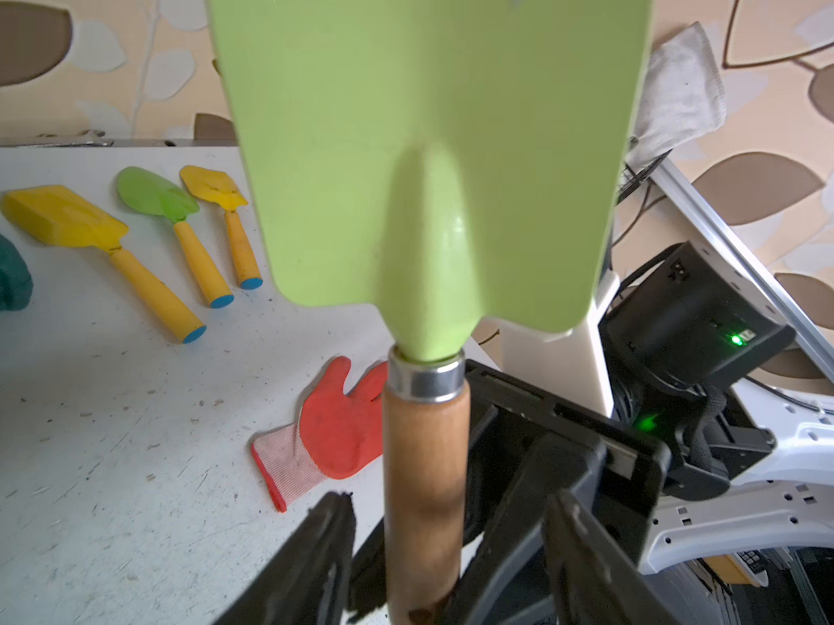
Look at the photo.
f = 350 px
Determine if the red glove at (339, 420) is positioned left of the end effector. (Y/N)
Y
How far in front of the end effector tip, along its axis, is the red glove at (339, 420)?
245 mm forward.
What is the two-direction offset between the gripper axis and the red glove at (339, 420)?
129 mm left / 200 mm down.
